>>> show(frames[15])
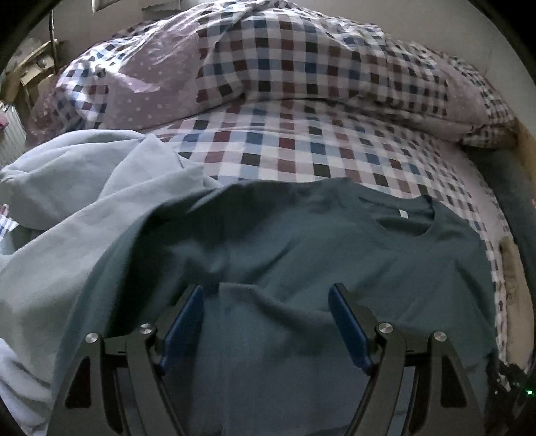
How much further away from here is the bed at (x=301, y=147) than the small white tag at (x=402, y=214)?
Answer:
about 2.0 in
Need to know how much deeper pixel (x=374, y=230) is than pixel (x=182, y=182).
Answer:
about 2.2 in
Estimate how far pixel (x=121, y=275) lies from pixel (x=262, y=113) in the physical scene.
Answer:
about 13.7 in
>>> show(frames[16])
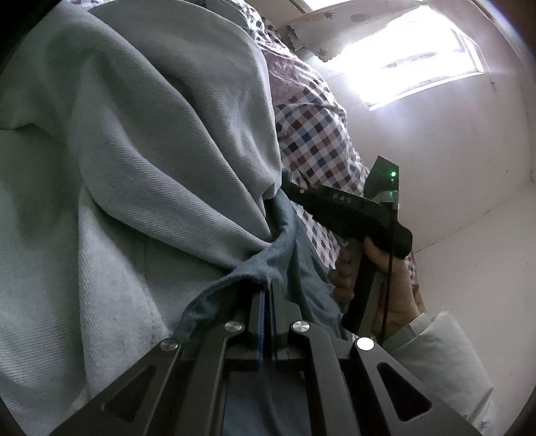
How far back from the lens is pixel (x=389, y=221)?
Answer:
about 7.5 in
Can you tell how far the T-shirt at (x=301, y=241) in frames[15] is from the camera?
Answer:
about 7.8 in
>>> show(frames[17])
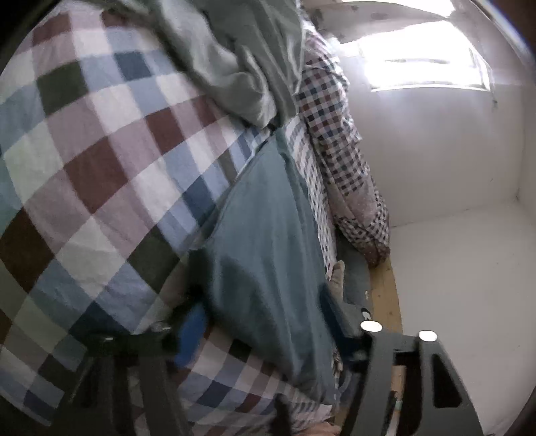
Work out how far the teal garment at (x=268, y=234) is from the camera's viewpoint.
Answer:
about 6.7 in
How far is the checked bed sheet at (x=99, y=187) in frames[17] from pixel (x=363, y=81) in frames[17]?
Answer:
about 55.6 in
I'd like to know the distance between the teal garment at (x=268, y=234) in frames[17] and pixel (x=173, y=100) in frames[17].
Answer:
about 4.9 in
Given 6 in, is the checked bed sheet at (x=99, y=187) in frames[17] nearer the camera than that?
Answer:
yes
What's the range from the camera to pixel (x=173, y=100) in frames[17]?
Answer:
about 3.9 in
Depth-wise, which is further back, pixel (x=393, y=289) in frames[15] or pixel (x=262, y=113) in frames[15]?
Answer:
pixel (x=262, y=113) in frames[15]
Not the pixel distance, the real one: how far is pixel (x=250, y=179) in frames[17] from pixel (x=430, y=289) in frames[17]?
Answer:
about 59.8 in
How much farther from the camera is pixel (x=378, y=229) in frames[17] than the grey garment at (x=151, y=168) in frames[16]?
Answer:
39.7 in
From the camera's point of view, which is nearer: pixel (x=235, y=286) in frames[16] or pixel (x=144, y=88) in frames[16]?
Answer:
pixel (x=144, y=88) in frames[16]
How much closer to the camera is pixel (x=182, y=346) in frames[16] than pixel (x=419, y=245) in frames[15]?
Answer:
5.8 in
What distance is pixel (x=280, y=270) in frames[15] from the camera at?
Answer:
about 6.8 in
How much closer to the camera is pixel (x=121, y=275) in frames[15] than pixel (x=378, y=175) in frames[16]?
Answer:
5.7 in
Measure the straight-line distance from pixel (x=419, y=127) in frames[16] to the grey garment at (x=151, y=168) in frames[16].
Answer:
about 53.6 in
